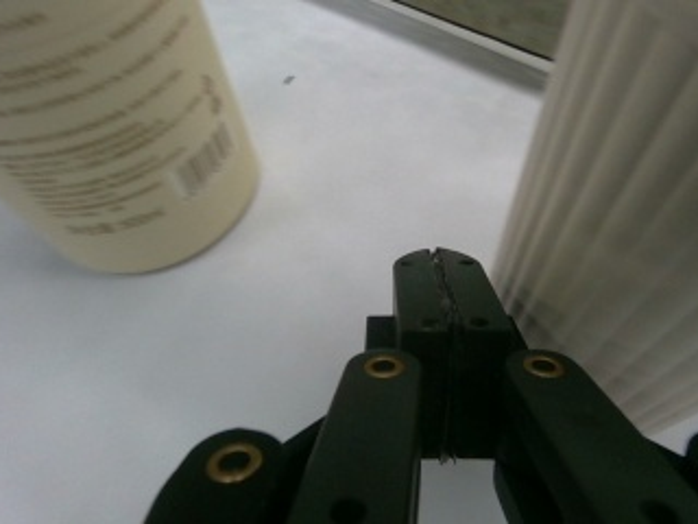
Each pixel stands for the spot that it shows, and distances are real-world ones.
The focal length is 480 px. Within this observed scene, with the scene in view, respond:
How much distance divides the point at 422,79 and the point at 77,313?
162mm

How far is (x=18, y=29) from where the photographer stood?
96mm

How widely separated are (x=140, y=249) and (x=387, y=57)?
138 mm

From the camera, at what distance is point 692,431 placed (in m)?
0.111

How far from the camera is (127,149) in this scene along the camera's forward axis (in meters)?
0.126

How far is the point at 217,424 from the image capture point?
138mm

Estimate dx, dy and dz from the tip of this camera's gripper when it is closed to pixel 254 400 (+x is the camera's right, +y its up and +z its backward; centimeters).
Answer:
(-4.6, -3.4, -2.9)

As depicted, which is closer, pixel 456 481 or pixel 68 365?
pixel 456 481

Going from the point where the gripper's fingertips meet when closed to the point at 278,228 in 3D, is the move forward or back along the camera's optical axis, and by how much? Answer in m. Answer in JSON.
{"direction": "forward", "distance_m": 0.061}

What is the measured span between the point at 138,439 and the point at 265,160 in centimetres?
10.7

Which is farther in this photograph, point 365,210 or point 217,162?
point 365,210

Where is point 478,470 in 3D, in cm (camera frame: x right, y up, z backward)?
(3.5, -5.5, -12.3)

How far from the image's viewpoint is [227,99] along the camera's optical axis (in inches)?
6.02

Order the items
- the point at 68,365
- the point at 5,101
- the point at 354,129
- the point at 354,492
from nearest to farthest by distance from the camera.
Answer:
the point at 354,492 → the point at 5,101 → the point at 68,365 → the point at 354,129

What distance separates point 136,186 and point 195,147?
1.9 cm

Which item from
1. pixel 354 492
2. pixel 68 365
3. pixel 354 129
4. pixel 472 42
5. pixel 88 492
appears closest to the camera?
pixel 354 492

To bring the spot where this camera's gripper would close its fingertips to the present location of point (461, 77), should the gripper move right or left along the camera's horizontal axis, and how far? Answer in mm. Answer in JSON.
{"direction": "right", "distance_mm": 31}

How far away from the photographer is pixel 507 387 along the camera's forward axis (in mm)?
68

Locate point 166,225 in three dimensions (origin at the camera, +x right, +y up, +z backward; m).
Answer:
(-0.055, 0.011, -0.150)

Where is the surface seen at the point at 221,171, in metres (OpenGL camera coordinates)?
(-0.040, 0.029, -0.154)

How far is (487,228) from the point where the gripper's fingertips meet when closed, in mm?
63

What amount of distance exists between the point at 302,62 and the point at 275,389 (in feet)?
0.502

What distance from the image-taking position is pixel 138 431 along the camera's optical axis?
0.456ft

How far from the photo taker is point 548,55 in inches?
7.79

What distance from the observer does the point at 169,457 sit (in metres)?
0.134

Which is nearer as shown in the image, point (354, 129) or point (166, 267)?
point (166, 267)

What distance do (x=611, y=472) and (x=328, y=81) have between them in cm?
19.7
